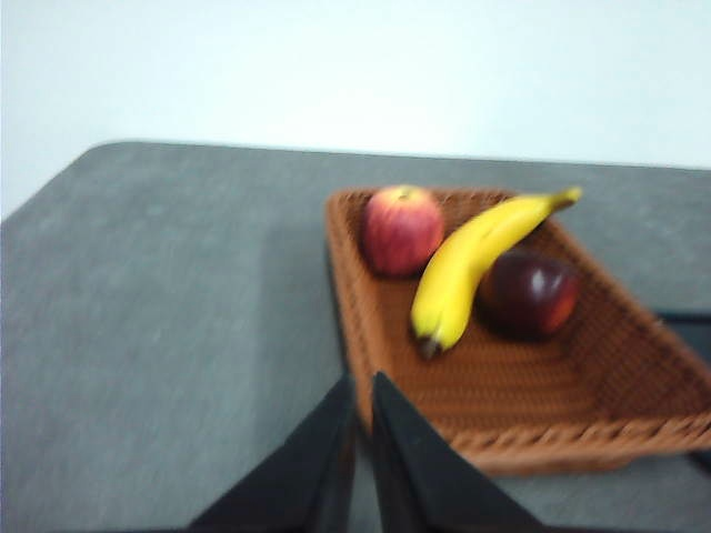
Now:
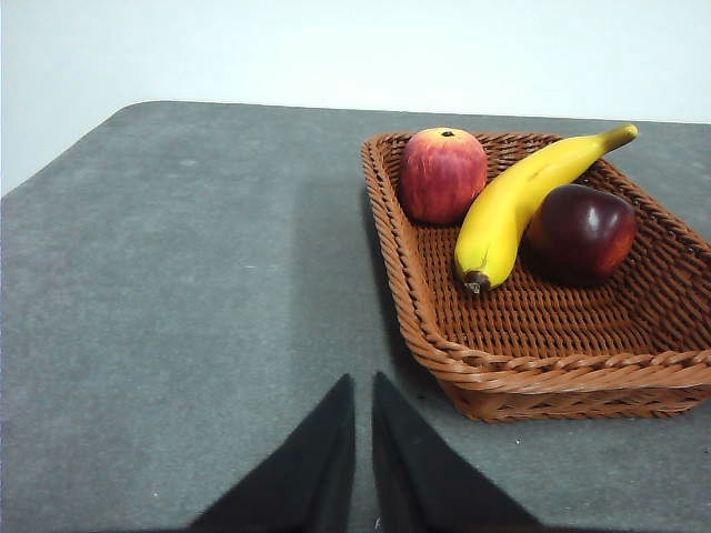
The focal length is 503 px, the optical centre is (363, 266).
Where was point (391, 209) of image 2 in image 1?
[352, 272]
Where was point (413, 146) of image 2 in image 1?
[373, 207]
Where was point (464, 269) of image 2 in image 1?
[419, 332]
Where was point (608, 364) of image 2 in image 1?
[546, 435]
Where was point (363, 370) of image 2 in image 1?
hidden
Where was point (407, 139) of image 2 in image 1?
[367, 197]
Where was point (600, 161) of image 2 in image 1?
[546, 221]
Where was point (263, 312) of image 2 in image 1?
[228, 371]
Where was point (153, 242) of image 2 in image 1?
[120, 297]
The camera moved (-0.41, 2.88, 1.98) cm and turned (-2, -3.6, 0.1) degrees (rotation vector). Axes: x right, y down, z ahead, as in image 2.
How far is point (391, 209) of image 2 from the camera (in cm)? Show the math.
Same point in image 1: (352, 272)
Lens distortion: small
With the camera's turn undone = (352, 272) rotated by (2, 3.6, -0.1) degrees = (384, 254)
Parallax in y = 254 − 209 = 45 px
Pixels from centre = 254 − 266 = -12 px
Depth = (focal length × move down − pixels from centre × move ahead) / parallax = (503 × 2.88 − (-12) × 1.98) / 45 = (1448.64 − (-23.76)) / 45 = 1472.4 / 45 = 32.7 cm
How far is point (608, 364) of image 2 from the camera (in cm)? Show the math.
Same point in image 1: (546, 435)
Lens distortion: small
With the camera's turn undone = (546, 435) rotated by (2, 3.6, -0.1) degrees = (581, 419)
Parallax in y = 419 − 364 = 55 px
Pixels from centre = 419 − 266 = 153 px
Depth = (focal length × move down − pixels from centre × move ahead) / parallax = (503 × 2.88 − 153 × 1.98) / 55 = (1448.64 − 302.94) / 55 = 1145.7 / 55 = 20.8 cm
